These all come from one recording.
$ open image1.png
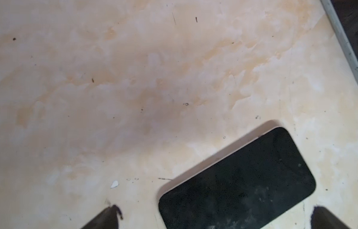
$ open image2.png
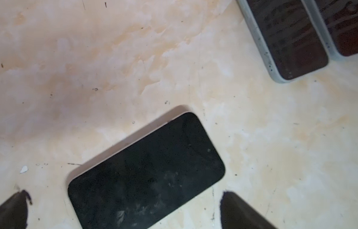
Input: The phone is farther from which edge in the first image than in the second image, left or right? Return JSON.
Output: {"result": "left"}
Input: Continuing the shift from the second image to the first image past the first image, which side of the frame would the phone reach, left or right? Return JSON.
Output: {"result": "right"}
